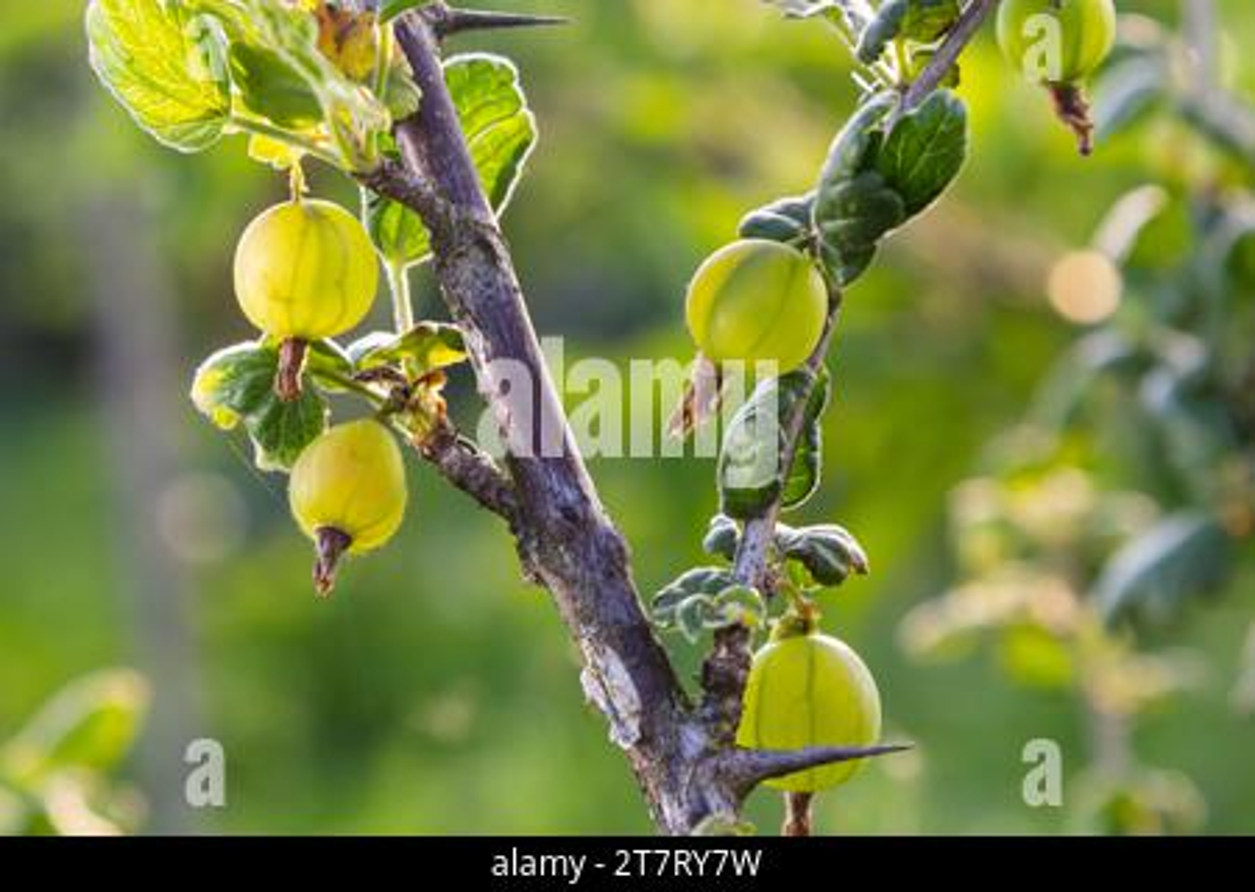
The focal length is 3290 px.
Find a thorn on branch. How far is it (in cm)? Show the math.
Position in the image: (790, 762)
Endpoints: (720, 773), (910, 745)
Apparent span = sqrt((910 - 720)**2 + (773 - 745)**2) = 192 px
True span ~ 1.9 cm
Distance from the camera = focal length * true span / apparent span = 3290 * 1.9 / 192 = 32.6 cm
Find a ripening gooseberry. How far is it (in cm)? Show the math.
Position in the image: (347, 491)
Endpoints: (322, 592), (366, 419)
Apparent span = sqrt((366 - 322)**2 + (592 - 419)**2) = 179 px
True span ~ 1.9 cm
Distance from the camera = focal length * true span / apparent span = 3290 * 1.9 / 179 = 34.9 cm
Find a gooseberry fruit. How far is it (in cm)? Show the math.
Position in the image: (305, 280)
Endpoints: (283, 397), (319, 202)
Apparent span = sqrt((319 - 283)**2 + (397 - 202)**2) = 198 px
True span ~ 2.1 cm
Distance from the camera = focal length * true span / apparent span = 3290 * 2.1 / 198 = 34.9 cm
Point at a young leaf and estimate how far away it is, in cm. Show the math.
Position in the image: (486, 140)
Endpoints: (391, 260), (517, 71)
Apparent span = sqrt((517 - 391)**2 + (260 - 71)**2) = 227 px
True span ~ 2.6 cm
Distance from the camera = focal length * true span / apparent span = 3290 * 2.6 / 227 = 37.7 cm
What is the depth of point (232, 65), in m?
0.345
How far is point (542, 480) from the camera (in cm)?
34.4
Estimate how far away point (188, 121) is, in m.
0.354
